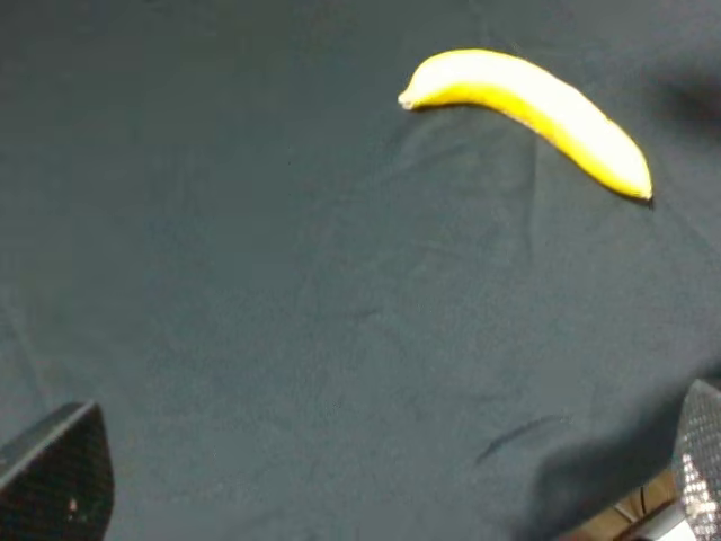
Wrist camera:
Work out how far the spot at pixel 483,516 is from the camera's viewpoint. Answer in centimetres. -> Somewhere near 36.5 cm.
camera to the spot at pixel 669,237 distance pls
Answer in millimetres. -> Somewhere near 472 mm.
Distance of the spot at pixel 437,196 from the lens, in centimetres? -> It's 47.7 cm away.
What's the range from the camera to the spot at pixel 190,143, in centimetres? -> 48.5 cm or so.
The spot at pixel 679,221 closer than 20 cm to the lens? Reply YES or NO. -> NO
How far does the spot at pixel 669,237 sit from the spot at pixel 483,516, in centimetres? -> roughly 23.7 cm
